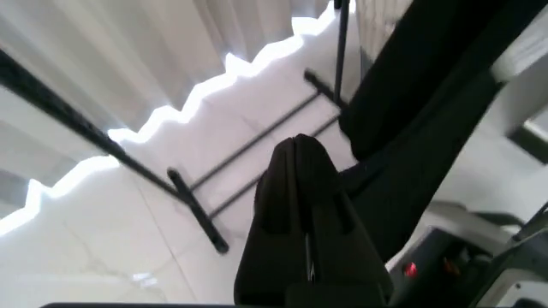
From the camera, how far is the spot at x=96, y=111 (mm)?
Around 1096 mm

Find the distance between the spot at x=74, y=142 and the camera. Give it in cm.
Around 109.1 cm

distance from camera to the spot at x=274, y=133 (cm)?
Around 117.3 cm

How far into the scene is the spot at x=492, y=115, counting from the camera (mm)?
Around 1070 mm

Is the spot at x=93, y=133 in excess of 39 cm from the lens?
Yes

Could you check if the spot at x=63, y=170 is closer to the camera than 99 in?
Yes

